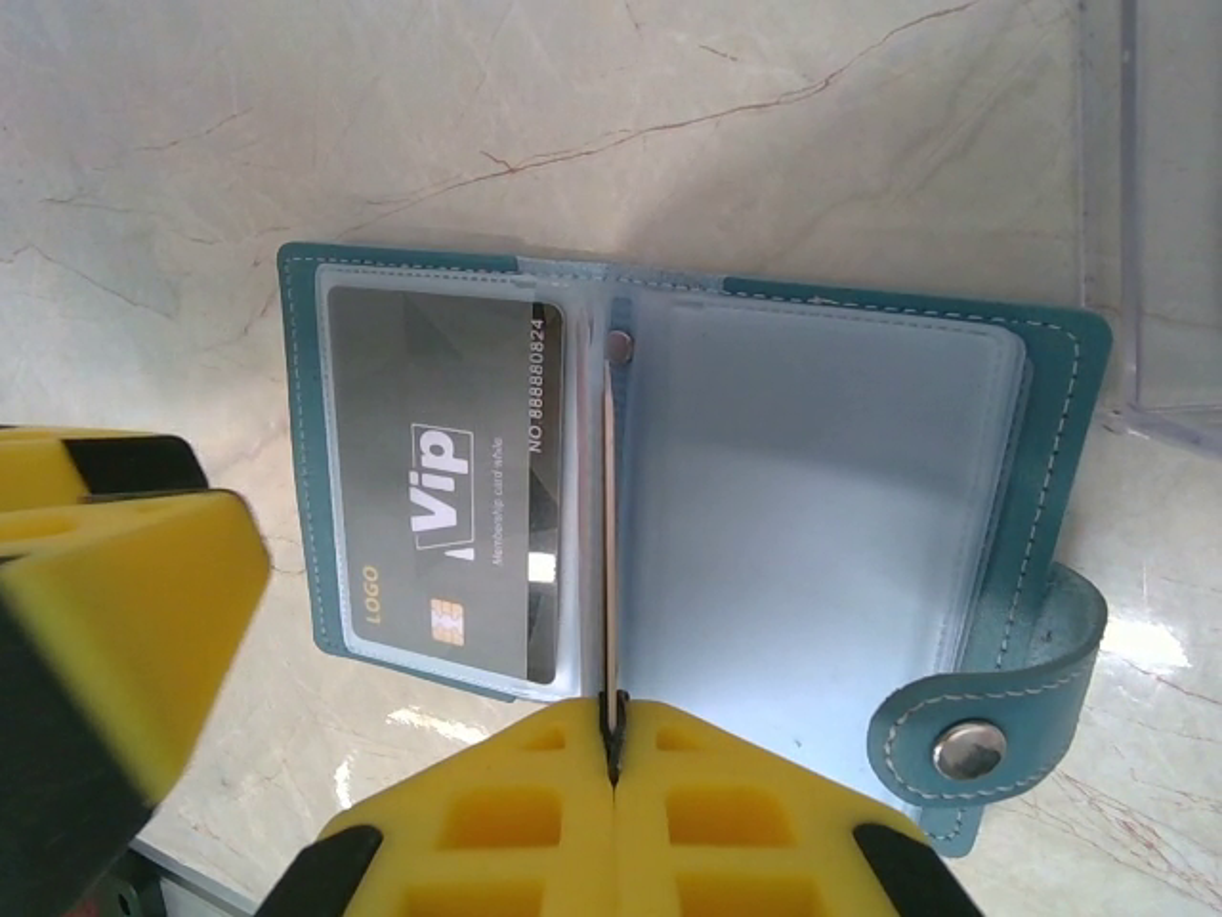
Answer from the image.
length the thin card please 8.4 cm
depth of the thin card 15.8 cm
